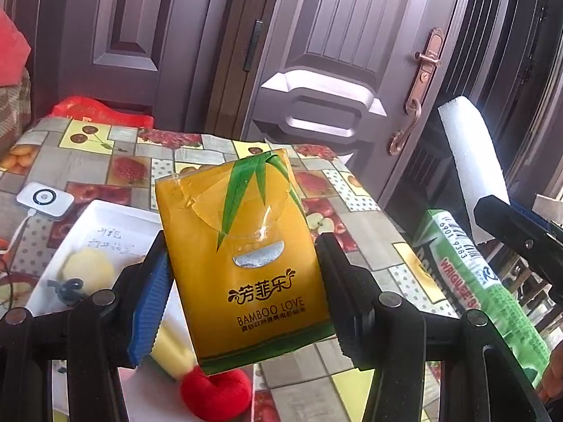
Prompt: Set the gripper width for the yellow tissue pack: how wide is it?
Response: Roughly 4.9 cm.

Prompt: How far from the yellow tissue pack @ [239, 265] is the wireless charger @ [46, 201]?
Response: Roughly 45.9 cm.

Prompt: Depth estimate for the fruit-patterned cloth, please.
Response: Roughly 52.7 cm.

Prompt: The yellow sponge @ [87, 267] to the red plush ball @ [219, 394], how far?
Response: Roughly 22.4 cm.

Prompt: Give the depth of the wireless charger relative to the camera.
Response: Roughly 43.0 cm.

